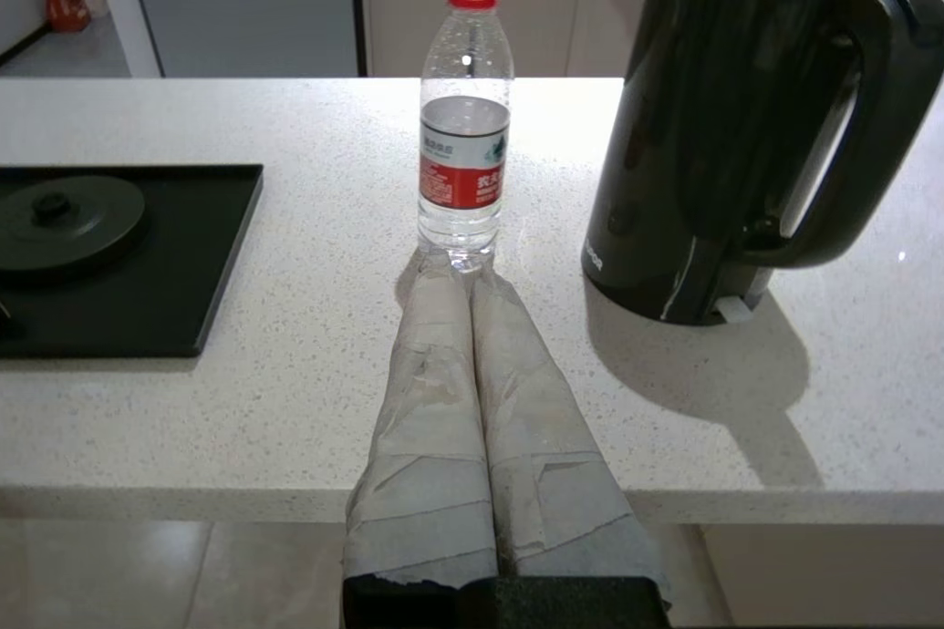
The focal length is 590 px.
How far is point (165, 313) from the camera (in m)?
0.42
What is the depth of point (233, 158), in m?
0.58
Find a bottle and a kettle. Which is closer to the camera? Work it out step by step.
Bottle: pixel (462, 147), depth ≈ 38.4 cm
Kettle: pixel (733, 155), depth ≈ 32.3 cm
Compare the depths: 32.3 < 38.4
Answer: kettle
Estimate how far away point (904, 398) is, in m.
0.37
